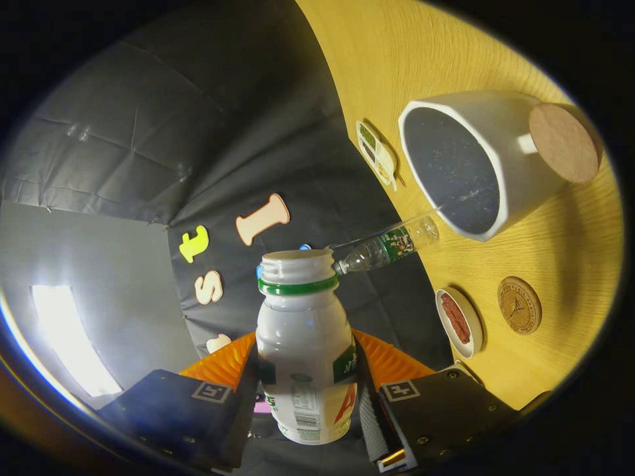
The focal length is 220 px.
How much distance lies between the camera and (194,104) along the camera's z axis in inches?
19.95

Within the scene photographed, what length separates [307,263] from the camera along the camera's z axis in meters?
0.092

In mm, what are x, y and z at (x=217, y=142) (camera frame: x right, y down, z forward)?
(-402, -456, 744)

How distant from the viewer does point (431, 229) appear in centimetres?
35.2

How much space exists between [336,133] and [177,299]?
1.422m

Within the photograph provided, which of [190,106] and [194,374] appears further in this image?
[190,106]

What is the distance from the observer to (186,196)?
97.5cm

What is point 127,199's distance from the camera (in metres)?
0.719

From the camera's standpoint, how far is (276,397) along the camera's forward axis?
0.087 m

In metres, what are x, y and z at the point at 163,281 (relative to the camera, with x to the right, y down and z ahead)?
(-0.984, 0.308, 1.105)

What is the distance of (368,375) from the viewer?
0.256 ft

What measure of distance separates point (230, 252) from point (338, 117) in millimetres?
878

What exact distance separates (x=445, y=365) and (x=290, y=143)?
1204mm

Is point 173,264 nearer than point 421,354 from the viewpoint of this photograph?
No

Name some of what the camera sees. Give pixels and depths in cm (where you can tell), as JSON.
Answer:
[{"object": "white cup", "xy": [477, 162]}, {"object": "small dish", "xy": [458, 322], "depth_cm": 32.8}, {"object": "round coaster", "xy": [518, 305]}, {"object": "wooden worktop", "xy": [569, 244]}, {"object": "clear plastic bottle", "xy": [387, 246]}, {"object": "white bottle", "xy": [305, 351], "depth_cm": 8.6}]

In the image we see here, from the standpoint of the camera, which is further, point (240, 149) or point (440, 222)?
point (240, 149)

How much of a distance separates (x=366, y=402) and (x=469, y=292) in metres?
0.337

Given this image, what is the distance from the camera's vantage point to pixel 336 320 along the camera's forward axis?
0.315 feet
